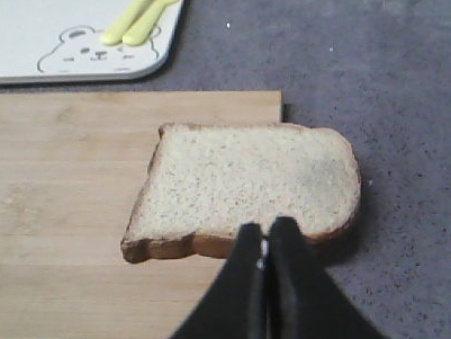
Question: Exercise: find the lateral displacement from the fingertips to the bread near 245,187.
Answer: Left 1.5 cm

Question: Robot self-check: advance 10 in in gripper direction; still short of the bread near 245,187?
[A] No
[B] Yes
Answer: A

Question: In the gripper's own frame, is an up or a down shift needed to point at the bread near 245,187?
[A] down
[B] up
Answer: A

